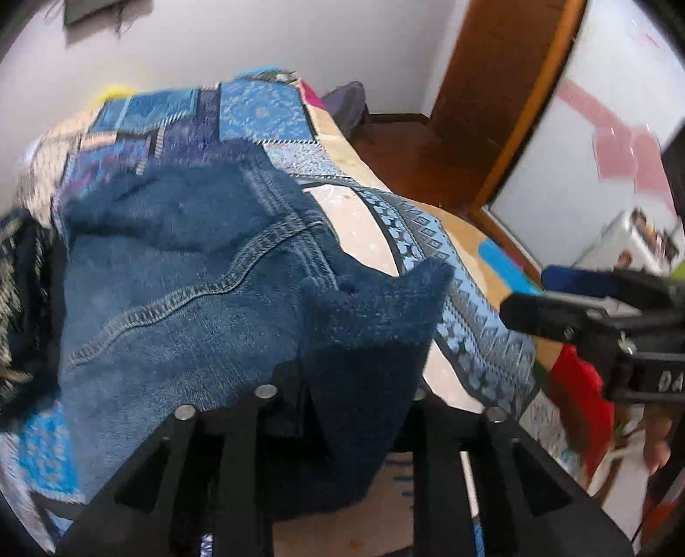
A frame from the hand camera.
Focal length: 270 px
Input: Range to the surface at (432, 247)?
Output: That's 24.7 centimetres.
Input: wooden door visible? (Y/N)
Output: Y.
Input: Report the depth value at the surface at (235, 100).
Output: It's roughly 44.6 centimetres from the lens.
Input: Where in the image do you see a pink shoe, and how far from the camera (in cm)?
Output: I don't see a pink shoe.
